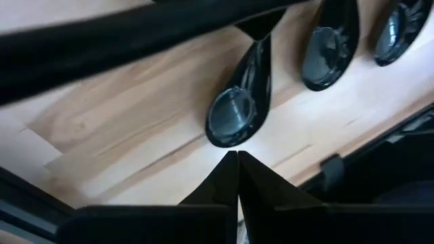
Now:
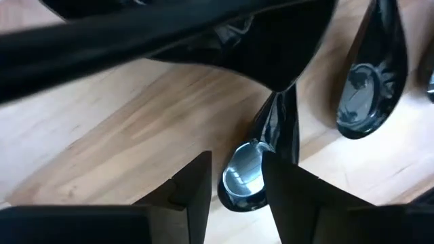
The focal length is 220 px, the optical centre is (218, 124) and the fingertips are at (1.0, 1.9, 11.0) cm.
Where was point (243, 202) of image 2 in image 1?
[224, 139]
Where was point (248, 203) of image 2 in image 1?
[228, 140]
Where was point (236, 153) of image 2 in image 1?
[219, 98]
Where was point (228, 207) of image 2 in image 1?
[212, 142]
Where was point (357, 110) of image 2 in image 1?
[319, 67]
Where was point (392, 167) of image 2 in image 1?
[342, 119]
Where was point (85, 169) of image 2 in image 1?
[95, 102]
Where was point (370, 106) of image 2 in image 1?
[330, 64]
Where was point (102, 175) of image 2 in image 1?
[109, 109]
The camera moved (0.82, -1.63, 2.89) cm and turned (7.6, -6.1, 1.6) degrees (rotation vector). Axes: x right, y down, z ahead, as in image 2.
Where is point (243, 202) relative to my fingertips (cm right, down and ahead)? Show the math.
In image 1: (224, 139)
Lens distortion: small
Without the rotation = (224, 139) rotated by (-7.6, 6.1, -1.6) degrees = (249, 169)
Disparity in y = 169 - 202 = -33 px
Pixels from centre = 169 - 124 = 45 px
Depth = (focal length × move down - pixels from centre × move ahead) / disparity = (220 × (-1.63) - 45 × 2.89) / (-33) = (-358.6 - 130.05) / (-33) = -488.65 / (-33) = 14.8 cm
Right of the camera = (x - centre x) × depth / focal length = (243 - 218) × 14.8 / 220 = 1.7 cm
Down from the camera = (y - centre y) × depth / focal length = (202 - 124) × 14.8 / 220 = 5.2 cm
From the fingertips = (right, down, depth) - fingertips = (1.7, 5.2, 14.8) - (1.0, 1.9, 11.0) = (0.7, 3.3, 3.8) cm
Between the fingers? no
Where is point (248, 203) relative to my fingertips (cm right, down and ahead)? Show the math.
In image 1: (228, 140)
Lens distortion: small
Without the rotation = (228, 140) rotated by (-7.6, 6.1, -1.6) degrees = (253, 170)
Disparity in y = 170 - 203 = -33 px
Pixels from centre = 170 - 124 = 46 px
Depth = (focal length × move down - pixels from centre × move ahead) / disparity = (220 × (-1.63) - 46 × 2.89) / (-33) = (-358.6 - 132.94) / (-33) = -491.54 / (-33) = 14.9 cm
Right of the camera = (x - centre x) × depth / focal length = (248 - 218) × 14.9 / 220 = 2.0 cm
Down from the camera = (y - centre y) × depth / focal length = (203 - 124) × 14.9 / 220 = 5.4 cm
From the fingertips = (right, down, depth) - fingertips = (2.0, 5.4, 14.9) - (1.0, 1.9, 11.0) = (1.0, 3.5, 3.9) cm
Between the fingers? no
